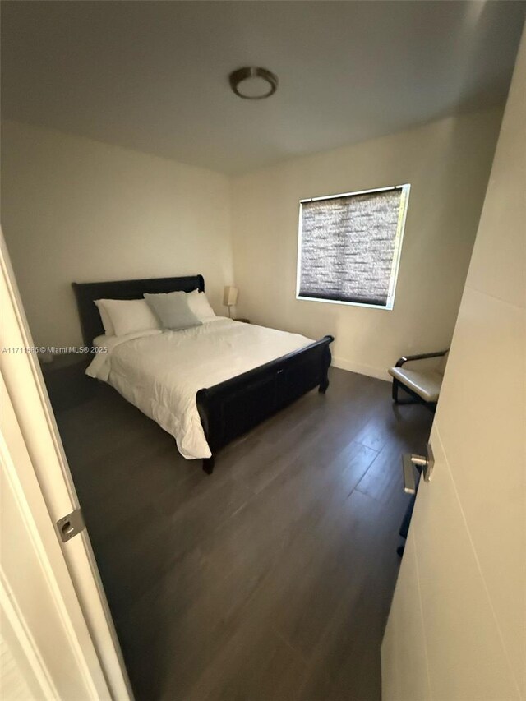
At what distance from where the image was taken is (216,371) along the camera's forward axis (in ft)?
6.66

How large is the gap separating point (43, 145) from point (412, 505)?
395 cm

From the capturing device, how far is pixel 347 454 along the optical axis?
2064mm

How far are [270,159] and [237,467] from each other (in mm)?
3409

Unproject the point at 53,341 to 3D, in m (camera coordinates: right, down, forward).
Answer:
(-2.13, -0.09, 2.77)

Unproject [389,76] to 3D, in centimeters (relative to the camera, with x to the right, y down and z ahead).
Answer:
(83, -179, 178)

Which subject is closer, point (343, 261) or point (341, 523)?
point (341, 523)

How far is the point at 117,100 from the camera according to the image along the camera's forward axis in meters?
2.03

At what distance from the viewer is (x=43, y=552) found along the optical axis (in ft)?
1.64

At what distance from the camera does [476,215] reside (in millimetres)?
2342

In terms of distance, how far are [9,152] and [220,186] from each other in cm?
229

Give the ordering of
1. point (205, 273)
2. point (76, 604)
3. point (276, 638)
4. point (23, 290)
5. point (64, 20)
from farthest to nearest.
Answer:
1. point (205, 273)
2. point (23, 290)
3. point (64, 20)
4. point (276, 638)
5. point (76, 604)

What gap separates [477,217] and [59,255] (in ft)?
12.7

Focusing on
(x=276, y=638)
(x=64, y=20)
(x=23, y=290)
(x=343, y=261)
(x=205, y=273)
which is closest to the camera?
(x=276, y=638)

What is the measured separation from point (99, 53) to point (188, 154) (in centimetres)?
160

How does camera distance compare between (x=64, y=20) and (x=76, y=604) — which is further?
(x=64, y=20)

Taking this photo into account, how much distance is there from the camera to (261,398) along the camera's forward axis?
7.16ft

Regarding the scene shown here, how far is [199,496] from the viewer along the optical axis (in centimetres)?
169

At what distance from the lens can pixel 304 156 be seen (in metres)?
3.17

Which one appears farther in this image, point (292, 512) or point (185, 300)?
point (185, 300)

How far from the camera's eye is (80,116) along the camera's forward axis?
224 cm

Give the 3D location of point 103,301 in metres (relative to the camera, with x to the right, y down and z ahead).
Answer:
(-1.66, -0.51, 2.83)

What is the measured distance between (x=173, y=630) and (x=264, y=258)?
12.3 feet
